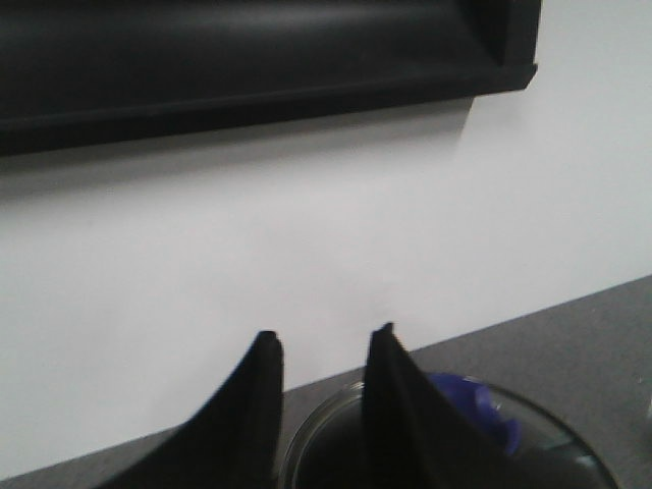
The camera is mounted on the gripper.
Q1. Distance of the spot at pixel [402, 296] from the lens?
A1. 55.0 centimetres, roughly.

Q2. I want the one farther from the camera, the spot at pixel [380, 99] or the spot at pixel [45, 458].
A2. Farther: the spot at pixel [380, 99]

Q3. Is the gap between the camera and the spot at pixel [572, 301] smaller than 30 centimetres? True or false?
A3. False

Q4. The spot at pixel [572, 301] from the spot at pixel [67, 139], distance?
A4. Just about 60.8 centimetres.

